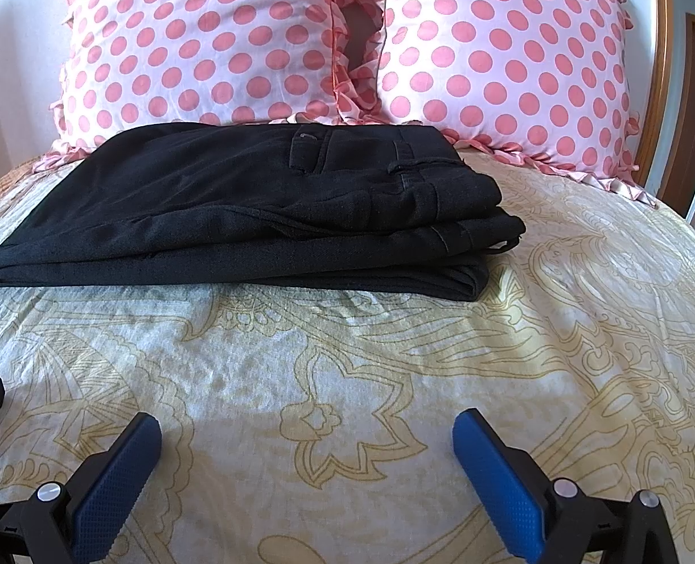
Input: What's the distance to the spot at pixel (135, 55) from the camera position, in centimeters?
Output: approx. 32.0 centimeters
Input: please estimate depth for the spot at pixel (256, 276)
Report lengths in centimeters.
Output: approx. 15.0 centimeters
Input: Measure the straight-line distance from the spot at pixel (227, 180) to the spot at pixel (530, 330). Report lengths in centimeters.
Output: approx. 18.3 centimeters
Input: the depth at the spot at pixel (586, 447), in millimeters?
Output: approx. 98 millimeters
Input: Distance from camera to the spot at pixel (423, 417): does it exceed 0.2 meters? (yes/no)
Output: no
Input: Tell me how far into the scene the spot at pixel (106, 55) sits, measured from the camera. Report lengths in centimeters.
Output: approx. 31.5 centimeters
